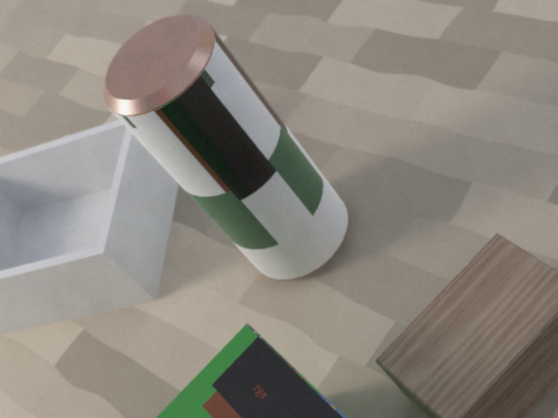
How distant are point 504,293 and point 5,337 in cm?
30.2

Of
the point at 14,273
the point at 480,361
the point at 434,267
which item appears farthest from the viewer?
the point at 14,273

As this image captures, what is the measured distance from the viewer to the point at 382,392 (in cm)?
41.3

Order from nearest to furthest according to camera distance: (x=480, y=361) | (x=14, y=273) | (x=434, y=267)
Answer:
(x=480, y=361) < (x=434, y=267) < (x=14, y=273)

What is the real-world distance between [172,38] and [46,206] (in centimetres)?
23.7

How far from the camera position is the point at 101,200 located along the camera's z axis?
57.8cm

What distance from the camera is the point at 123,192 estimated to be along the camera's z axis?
1.662ft

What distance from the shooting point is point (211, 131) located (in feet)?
1.296

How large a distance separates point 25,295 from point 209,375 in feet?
0.594

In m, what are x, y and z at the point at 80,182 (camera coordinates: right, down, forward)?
(-0.116, -0.016, 0.579)

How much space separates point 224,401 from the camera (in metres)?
0.363

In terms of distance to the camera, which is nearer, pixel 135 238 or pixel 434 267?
pixel 434 267

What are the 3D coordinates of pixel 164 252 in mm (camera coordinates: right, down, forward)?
(-61, 24, 528)

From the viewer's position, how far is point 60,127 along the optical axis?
0.651 m

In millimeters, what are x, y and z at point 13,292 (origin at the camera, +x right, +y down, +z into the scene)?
(-139, 44, 517)

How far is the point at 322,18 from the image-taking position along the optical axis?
583 millimetres

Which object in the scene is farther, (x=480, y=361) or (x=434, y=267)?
(x=434, y=267)

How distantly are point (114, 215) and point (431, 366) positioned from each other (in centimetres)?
19.6

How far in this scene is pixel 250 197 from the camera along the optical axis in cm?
42.3

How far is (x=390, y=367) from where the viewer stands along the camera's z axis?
0.377m

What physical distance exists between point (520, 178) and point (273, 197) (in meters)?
0.112

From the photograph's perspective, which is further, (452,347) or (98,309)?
(98,309)

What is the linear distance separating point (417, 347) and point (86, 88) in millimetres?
366
